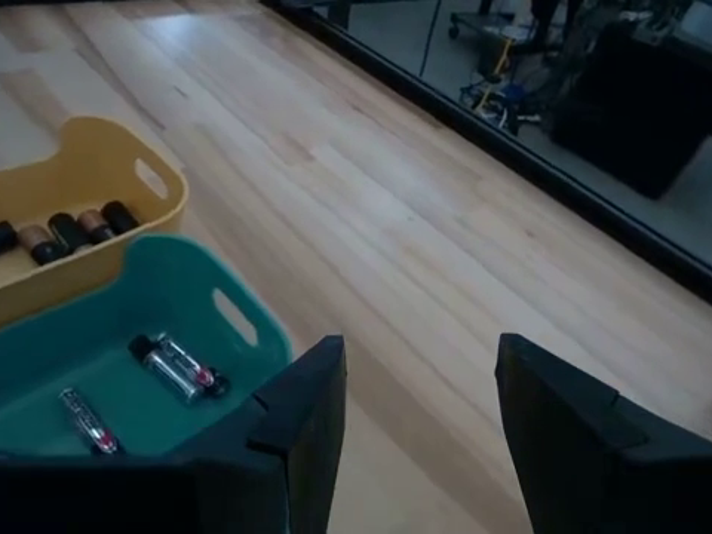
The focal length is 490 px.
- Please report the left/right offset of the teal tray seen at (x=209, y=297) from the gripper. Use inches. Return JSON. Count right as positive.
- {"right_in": -3.2}
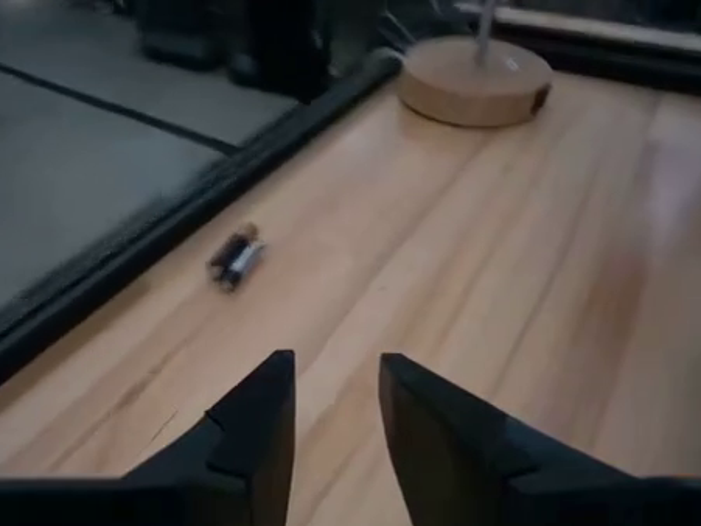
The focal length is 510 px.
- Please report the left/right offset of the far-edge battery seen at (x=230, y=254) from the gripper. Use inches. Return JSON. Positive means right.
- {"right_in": -2.0}
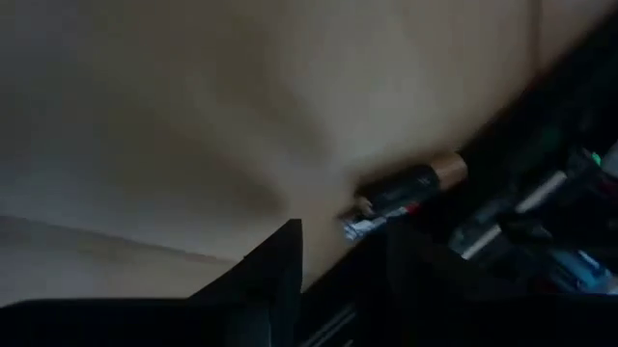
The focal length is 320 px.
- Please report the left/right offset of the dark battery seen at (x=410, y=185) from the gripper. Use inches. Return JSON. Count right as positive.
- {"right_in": 1.1}
